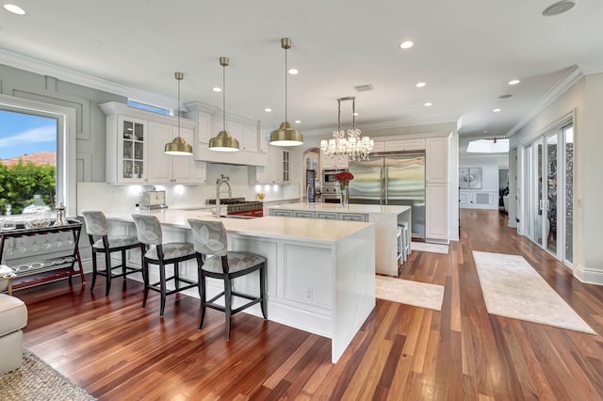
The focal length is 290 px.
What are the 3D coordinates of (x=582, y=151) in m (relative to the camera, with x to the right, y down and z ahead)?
(3.65, -0.64, 3.75)

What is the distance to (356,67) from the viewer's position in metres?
3.67

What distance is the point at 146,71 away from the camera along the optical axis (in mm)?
3756

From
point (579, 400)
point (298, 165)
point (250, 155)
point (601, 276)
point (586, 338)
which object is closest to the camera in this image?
point (579, 400)

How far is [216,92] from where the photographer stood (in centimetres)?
461

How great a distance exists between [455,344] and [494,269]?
2.59 m

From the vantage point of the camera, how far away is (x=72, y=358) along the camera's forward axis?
6.96 ft

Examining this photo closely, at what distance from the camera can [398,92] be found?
4695 mm

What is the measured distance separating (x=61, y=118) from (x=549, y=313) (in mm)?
6127

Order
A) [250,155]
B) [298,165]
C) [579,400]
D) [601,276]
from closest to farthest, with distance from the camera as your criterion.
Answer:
[579,400] < [601,276] < [250,155] < [298,165]

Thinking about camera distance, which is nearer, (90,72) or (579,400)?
(579,400)

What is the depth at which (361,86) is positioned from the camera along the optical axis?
14.3 ft

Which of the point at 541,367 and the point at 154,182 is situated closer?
the point at 541,367

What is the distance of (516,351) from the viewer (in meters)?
2.22

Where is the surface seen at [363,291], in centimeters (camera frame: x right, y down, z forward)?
(57, 84, 269)

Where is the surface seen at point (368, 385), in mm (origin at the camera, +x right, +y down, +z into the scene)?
(430, 1182, 1847)

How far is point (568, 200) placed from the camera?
14.4 ft

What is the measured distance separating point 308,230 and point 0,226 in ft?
11.2

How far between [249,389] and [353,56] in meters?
3.38

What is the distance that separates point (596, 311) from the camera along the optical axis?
289cm

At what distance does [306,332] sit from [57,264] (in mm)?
3392

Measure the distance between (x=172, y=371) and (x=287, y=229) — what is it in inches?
52.7
